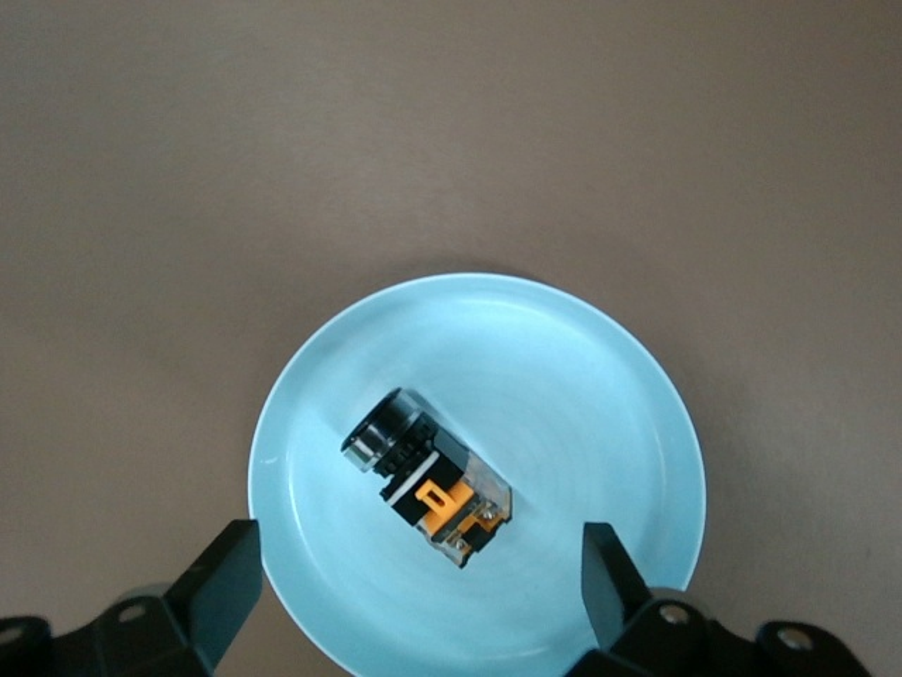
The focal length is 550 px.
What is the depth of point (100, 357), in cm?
24.9
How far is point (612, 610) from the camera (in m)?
0.120
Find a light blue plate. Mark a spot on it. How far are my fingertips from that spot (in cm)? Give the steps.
Where the fingertips would meet: pixel (421, 551), depth ~ 16.4 cm
Light blue plate: pixel (533, 377), depth ~ 23.0 cm
Ahead = object depth - fingertip depth = 23.0 - 16.4 = 6.6 cm
Right of the fingertips ~ 4.3 cm
Down from the fingertips ~ -4.8 cm
Distance = sqrt(ahead**2 + right**2 + down**2) = sqrt(6.6**2 + 4.3**2 + (-4.8)**2) = 9.2 cm
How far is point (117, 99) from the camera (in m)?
0.236
